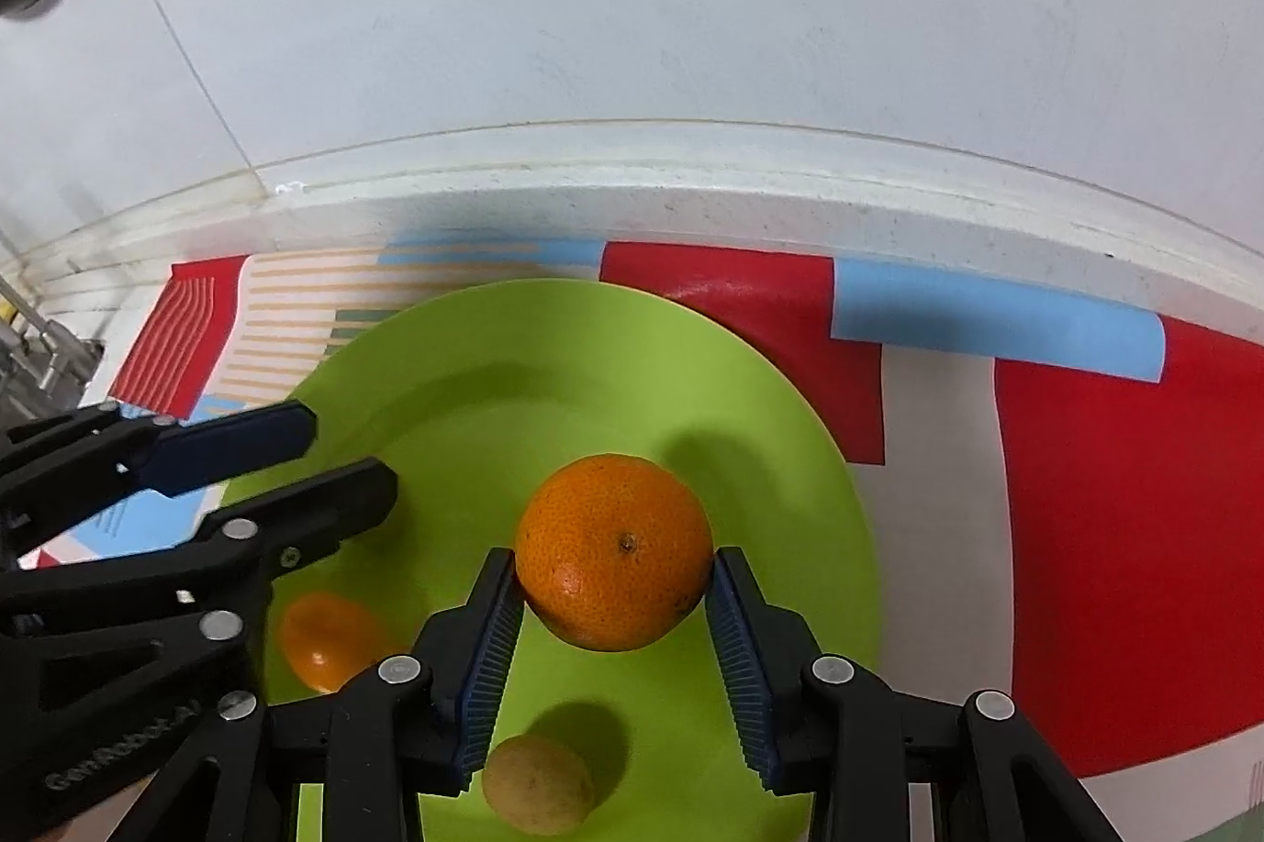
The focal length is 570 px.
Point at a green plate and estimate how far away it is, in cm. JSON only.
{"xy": [480, 390], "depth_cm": 19.1}
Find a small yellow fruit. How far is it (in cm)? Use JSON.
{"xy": [537, 783], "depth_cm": 11.0}
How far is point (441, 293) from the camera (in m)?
0.219
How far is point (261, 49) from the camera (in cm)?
16.3
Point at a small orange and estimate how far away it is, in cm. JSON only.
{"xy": [613, 543], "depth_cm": 9.8}
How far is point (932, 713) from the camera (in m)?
0.066
